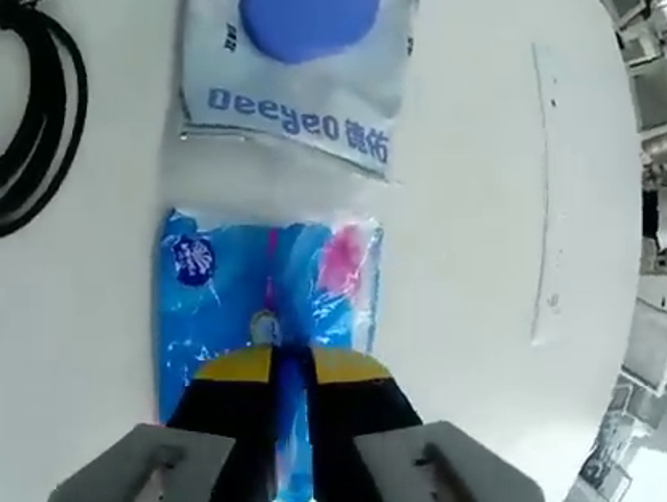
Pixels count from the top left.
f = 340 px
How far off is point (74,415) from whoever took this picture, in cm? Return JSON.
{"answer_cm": 10.9}
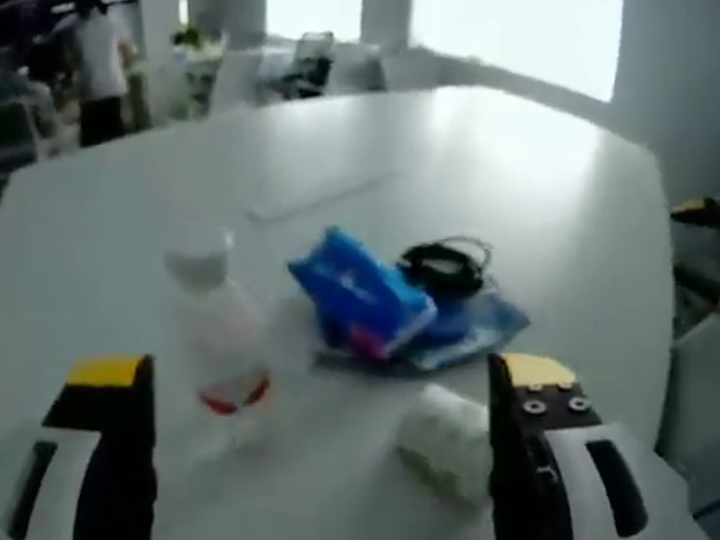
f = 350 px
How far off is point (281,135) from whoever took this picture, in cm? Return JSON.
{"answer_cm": 76.8}
